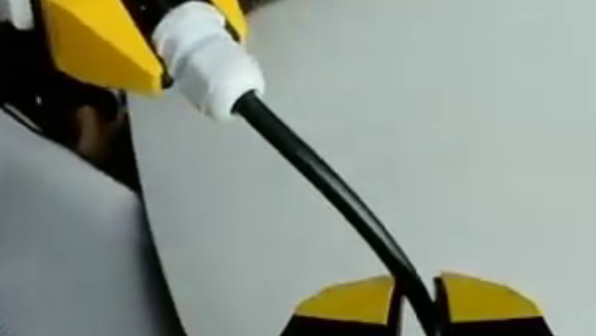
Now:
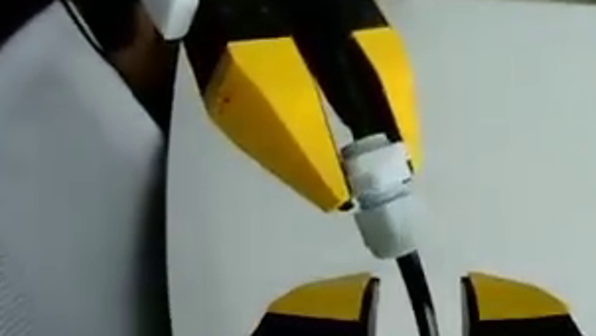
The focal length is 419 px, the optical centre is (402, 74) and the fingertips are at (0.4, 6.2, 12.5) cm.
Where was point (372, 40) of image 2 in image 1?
out of view
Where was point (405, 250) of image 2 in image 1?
[230, 95]
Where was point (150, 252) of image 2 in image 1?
[161, 305]
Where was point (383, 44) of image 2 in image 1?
out of view
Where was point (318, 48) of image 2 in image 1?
out of view
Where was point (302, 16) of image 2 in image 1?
out of view
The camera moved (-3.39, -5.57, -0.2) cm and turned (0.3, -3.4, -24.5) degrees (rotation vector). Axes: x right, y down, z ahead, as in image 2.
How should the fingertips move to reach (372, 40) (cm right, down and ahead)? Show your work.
Same point in image 1: out of view, so can't triangulate
Depth ≈ 13.5 cm
Right of the camera = (x - centre x) · depth / focal length = (372 - 402) · 13.5 / 419 = -1.0 cm
Down from the camera = (y - centre y) · depth / focal length = (40 - 74) · 13.5 / 419 = -1.1 cm
From the fingertips = (right, down, depth) - fingertips = (-1.0, -1.1, 13.5) - (0.4, 6.2, 12.5) = (-1.4, -7.3, 1.0) cm
Would closing now pinch that exact spot? no
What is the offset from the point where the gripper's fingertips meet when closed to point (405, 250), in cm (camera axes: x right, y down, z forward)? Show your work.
Same point in image 1: (230, 95)
Lens distortion: small
With the camera's turn undone = (230, 95) rotated by (-0.3, 3.4, 24.5) degrees = (264, 30)
Shift in y = 30 - 250 = -220 px
Pixels from centre = 30 - 74 = -44 px
Depth = (focal length · move down - pixels from centre · move ahead) / shift = (419 · (-5.57) - (-44) · (-0.2)) / (-220) = (-2333.83 - 8.8) / (-220) = -2342.63 / (-220) = 10.6 cm
Right of the camera ≈ 0.1 cm
Down from the camera ≈ 4.8 cm
From the fingertips = (right, down, depth) - fingertips = (0.1, 4.8, 10.6) - (0.4, 6.2, 12.5) = (-0.3, -1.4, -1.9) cm
Would closing now pinch that exact spot? maybe
